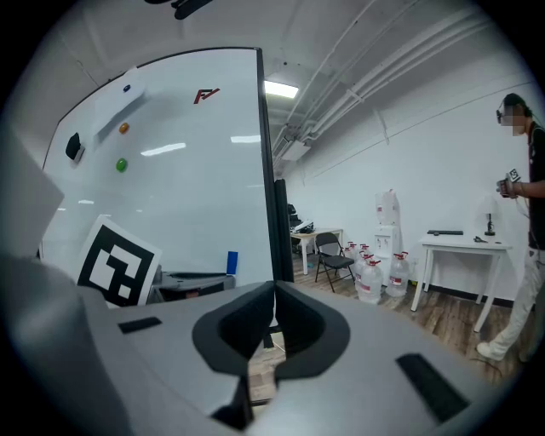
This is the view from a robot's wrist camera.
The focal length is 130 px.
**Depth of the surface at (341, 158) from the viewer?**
2.398 m

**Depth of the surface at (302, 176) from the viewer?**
3.811 m

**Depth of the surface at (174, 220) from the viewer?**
0.207 m

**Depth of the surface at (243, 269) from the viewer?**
0.233 m

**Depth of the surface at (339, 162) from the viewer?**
2.451 m

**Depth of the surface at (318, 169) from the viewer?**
3.128 m

